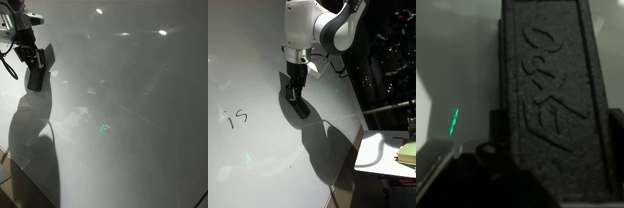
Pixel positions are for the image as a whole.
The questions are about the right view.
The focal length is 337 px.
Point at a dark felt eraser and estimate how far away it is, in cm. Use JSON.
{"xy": [556, 82], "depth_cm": 15.8}
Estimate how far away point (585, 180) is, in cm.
13.7
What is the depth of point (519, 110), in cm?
15.0
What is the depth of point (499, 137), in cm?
13.5
